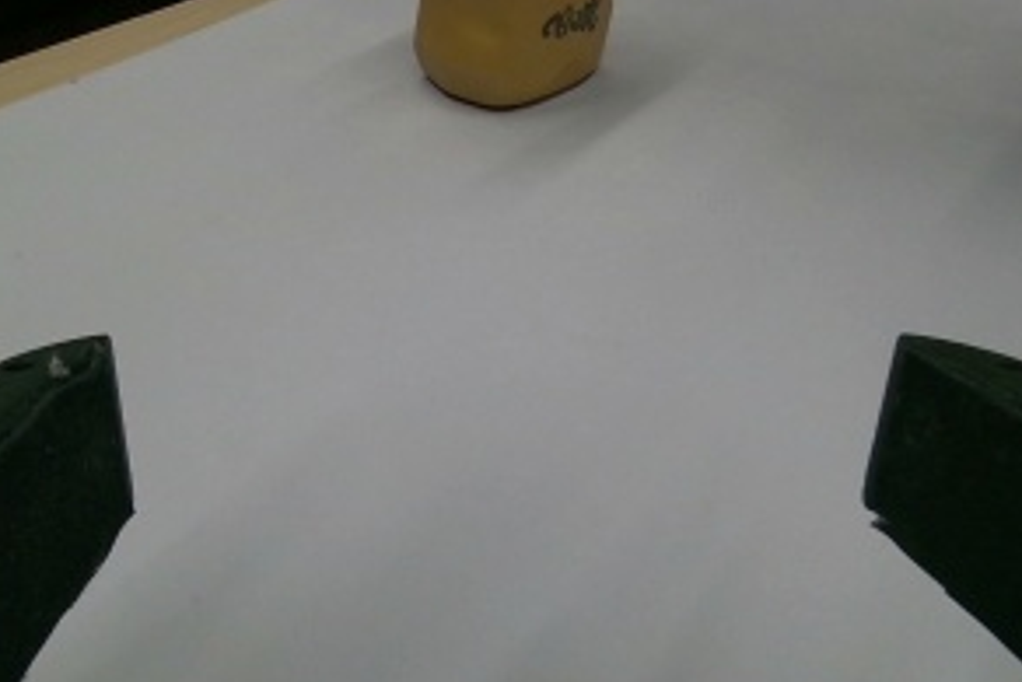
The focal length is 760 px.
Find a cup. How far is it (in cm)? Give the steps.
Location: (512, 22)
Endpoints: (418, 26), (607, 26)
Size in the image = 607 - 418 = 189 px
Actual size ≈ 7.8 cm
Depth = focal length * actual size / size in the image = 760 * 7.8 / 189 = 31.4 cm
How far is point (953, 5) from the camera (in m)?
0.397
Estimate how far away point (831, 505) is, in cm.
17.7
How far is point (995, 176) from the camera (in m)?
0.276
